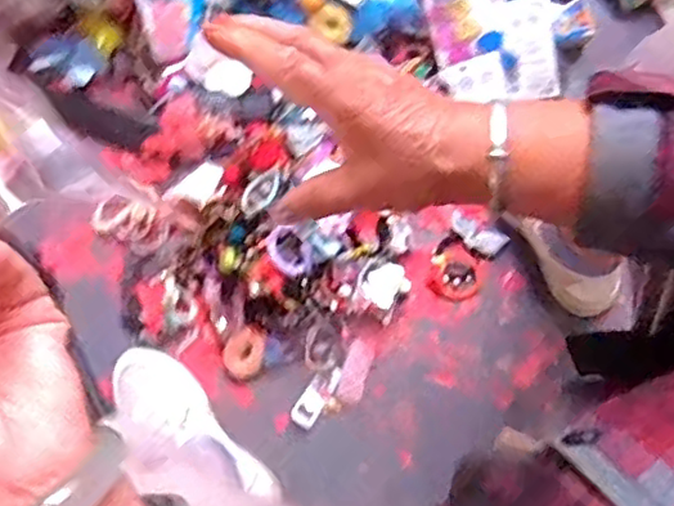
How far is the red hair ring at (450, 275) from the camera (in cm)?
84.9
